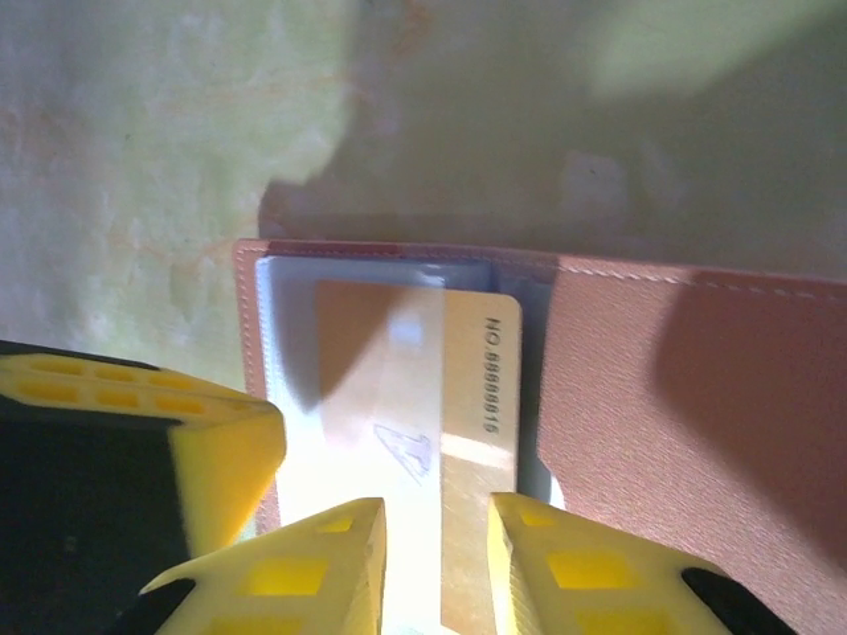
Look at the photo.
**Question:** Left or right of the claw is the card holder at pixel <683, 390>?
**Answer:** Confirmed: right.

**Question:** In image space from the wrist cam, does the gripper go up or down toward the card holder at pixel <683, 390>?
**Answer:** Looks like up.

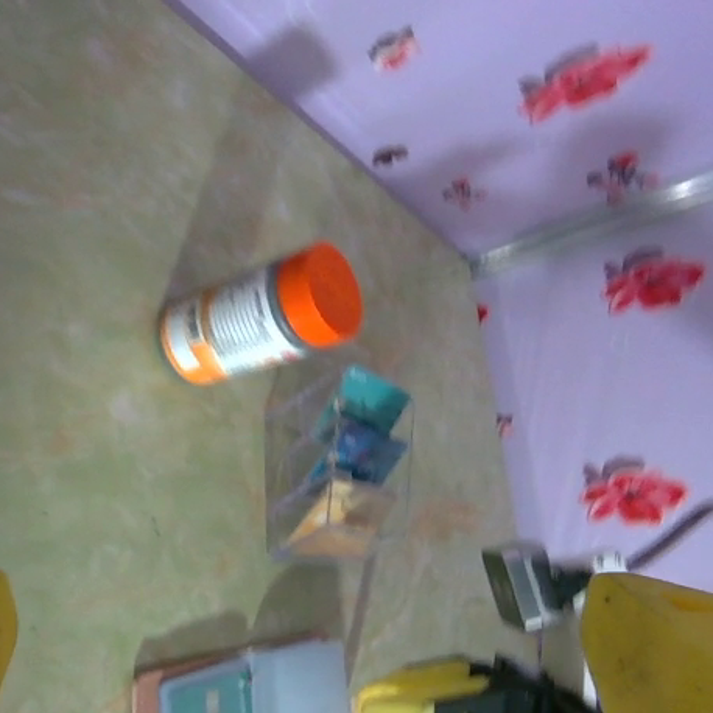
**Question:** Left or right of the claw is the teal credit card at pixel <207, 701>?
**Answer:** Confirmed: left.

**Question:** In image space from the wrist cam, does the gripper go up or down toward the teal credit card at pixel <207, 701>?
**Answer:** Looks like down.

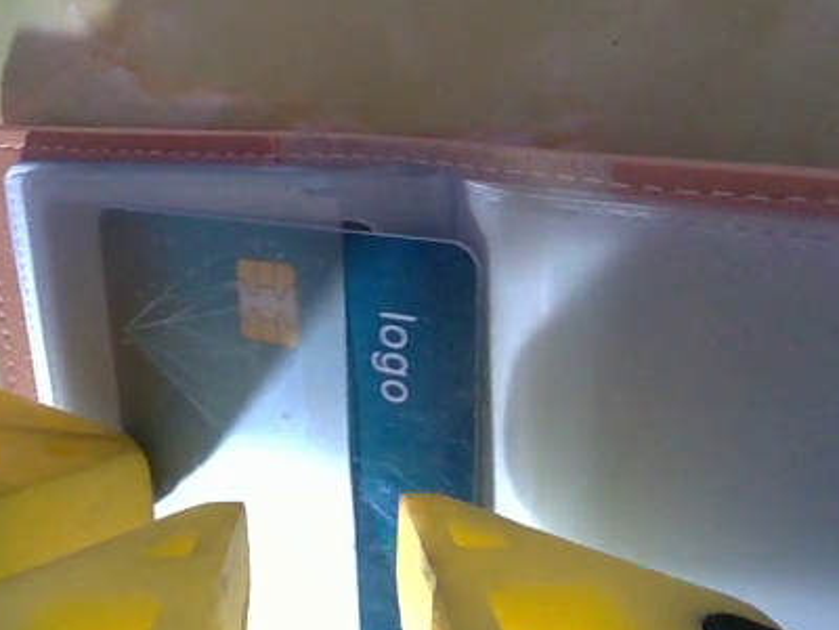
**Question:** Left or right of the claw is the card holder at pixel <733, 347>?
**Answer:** Confirmed: right.

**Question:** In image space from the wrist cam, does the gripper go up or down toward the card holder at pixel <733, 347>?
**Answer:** Looks like up.

